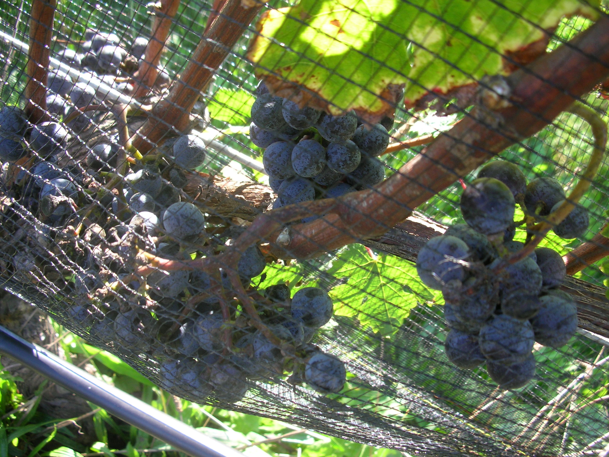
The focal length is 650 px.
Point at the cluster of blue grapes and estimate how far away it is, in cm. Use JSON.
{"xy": [499, 284], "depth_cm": 18.8}
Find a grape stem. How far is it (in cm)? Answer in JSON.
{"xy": [576, 191], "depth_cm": 18.1}
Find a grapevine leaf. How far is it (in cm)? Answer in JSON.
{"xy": [376, 289], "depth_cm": 30.8}
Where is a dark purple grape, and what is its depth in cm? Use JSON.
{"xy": [488, 206], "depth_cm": 17.9}
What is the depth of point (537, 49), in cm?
15.9
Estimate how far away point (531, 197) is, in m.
0.207
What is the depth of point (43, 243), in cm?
25.9
